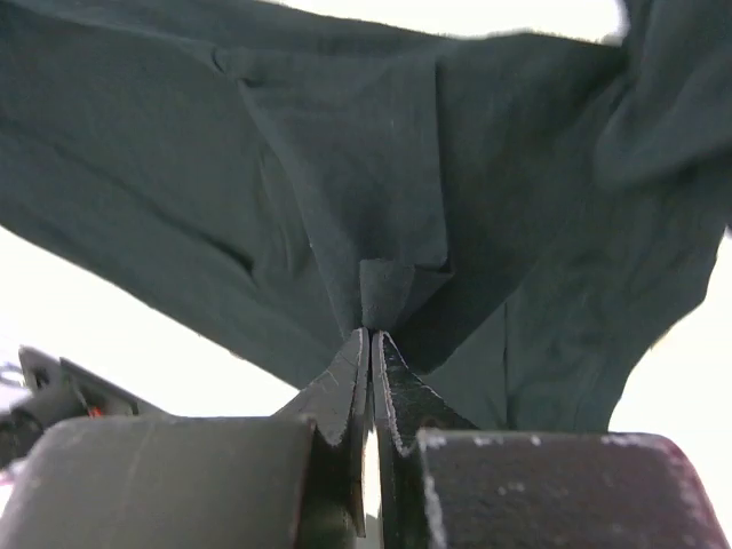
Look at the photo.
Q1. Is the camera closer to the dark cloth at (344, 150) than to pixel (318, 406)? Reply YES or NO.
A1. NO

Q2. Is the camera closer to pixel (659, 342) than to pixel (710, 146)? Reply YES or NO.
A2. NO

Q3. Is the camera closer to pixel (658, 360) than to pixel (679, 60)? Reply YES or NO.
A3. NO

Q4. How far is the dark cloth at (344, 150) away from pixel (658, 360)? (Unit: centimeters)
A4. 24.1 centimetres

Q5. Find the depth of pixel (241, 70). (Unit: centimeters)
A5. 31.1 centimetres

Q6. Distance, pixel (318, 406) to pixel (710, 146)? (Unit: centimeters)
A6. 24.0 centimetres

Q7. Could you tell me how far apart pixel (565, 361) and pixel (679, 60) really are? (Unit: centimeters)
A7. 18.0 centimetres

Q8. How far from the camera would you say pixel (565, 361) is? (Unit: centimeters)
A8. 29.5 centimetres

